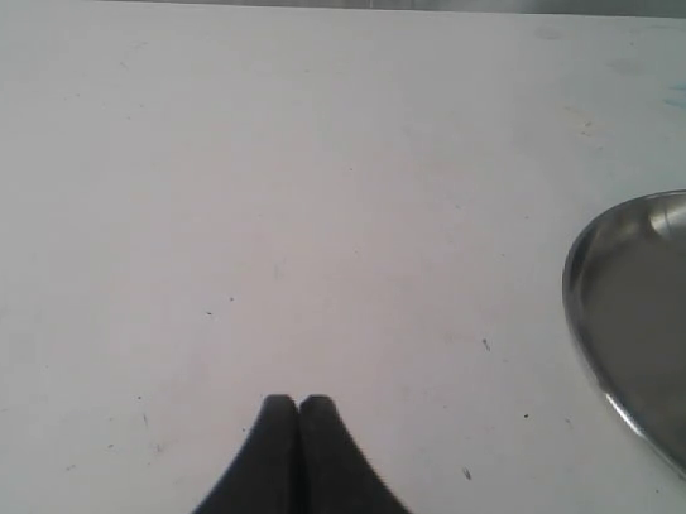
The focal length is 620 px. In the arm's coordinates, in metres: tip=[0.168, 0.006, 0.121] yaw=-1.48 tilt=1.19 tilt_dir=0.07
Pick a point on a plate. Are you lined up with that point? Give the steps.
Plate: at (646, 316)
Going straight down, the gripper lands: below the picture
Offset right in the picture: about 0.190 m
Offset up in the picture: about 0.160 m
Picture right, in the arm's axes = (cos(yaw), sin(yaw)) = (cos(-1.48), sin(-1.48)) = (0.091, -0.996)
Picture up, in the arm's axes = (-sin(yaw), cos(yaw)) = (0.996, 0.091)
Move = offset right * picture right + offset up * picture up = 0.190 * (0.091, -0.996) + 0.160 * (0.996, 0.091) = (0.177, -0.175) m
Goal = tip + move = (0.168, 0.006) + (0.177, -0.175) = (0.345, -0.169) m
Length of the move = sqrt(0.177^2 + (-0.175)^2) = 0.249 m
Lined up (within 0.02 m)? 0.249 >= 0.02, so no
